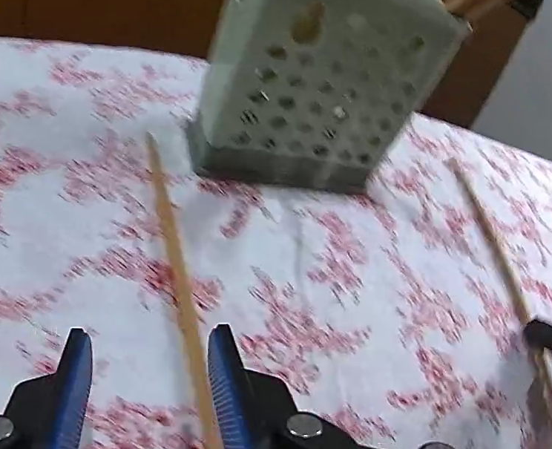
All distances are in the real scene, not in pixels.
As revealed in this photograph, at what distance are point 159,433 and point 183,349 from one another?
1.56 inches

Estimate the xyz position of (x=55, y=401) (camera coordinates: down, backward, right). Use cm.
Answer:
(3.8, -8.2, -4.4)

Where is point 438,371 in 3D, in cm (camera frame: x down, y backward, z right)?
(8.0, -24.0, 9.6)

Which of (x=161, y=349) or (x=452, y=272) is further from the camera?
(x=452, y=272)

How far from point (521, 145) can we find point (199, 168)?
75.97 inches

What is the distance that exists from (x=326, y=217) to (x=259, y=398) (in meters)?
0.204

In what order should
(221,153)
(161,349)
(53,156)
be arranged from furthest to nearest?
(221,153), (53,156), (161,349)

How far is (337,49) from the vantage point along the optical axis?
0.753 ft

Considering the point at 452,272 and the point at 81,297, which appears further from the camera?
the point at 452,272

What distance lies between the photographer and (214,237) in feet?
0.790

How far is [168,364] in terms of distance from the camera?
0.591 feet

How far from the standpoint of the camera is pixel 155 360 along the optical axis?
17.9 cm

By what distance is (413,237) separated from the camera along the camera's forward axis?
1.044ft

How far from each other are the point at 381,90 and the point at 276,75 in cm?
6.8

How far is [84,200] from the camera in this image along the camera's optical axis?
0.223 meters

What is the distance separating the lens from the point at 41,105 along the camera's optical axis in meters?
0.259

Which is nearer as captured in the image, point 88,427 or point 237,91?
point 88,427

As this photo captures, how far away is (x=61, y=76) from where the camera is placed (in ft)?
0.941

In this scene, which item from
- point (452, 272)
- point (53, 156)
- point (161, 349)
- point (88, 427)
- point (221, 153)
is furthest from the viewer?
point (452, 272)

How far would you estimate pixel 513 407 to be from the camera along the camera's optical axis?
245 mm

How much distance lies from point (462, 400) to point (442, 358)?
0.028 m

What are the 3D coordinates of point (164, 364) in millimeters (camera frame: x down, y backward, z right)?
(58, -179, -44)

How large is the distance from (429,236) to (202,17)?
4.102 ft
